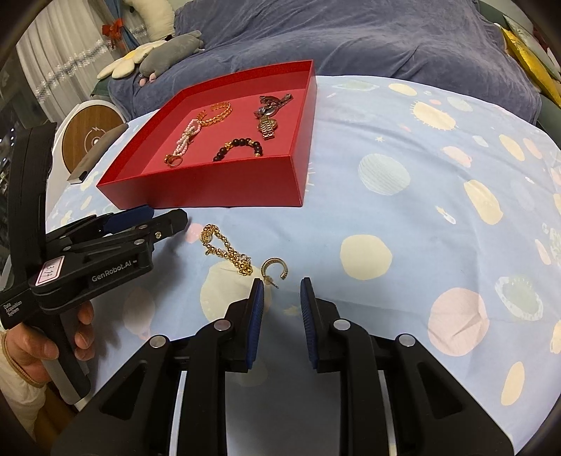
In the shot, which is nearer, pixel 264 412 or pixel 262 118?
pixel 264 412

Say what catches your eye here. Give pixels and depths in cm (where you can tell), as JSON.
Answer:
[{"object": "patterned light-blue cloth", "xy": [403, 228], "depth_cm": 13.5}, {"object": "gold chain bracelet", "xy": [226, 251]}]

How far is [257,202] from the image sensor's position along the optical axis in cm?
16.9

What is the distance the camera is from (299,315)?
120 mm

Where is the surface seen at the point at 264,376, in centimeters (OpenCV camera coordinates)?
(-0.9, 8.5, 10.3)

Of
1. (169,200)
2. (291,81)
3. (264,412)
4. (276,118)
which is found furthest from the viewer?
(291,81)

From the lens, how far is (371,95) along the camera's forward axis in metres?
0.243

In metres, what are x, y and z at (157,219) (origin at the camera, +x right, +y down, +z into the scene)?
(-0.094, -0.007, 0.147)

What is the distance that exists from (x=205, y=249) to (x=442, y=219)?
0.185m

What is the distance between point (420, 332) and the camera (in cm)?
9.6

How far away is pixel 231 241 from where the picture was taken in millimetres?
160

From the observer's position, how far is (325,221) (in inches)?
5.98

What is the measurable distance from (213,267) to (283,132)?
0.161 m

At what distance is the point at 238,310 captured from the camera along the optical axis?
0.301 ft

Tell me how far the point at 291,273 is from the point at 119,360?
0.541 ft

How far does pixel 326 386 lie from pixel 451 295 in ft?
0.311

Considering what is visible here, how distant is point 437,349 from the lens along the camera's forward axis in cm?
8.7

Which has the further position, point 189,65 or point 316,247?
point 189,65
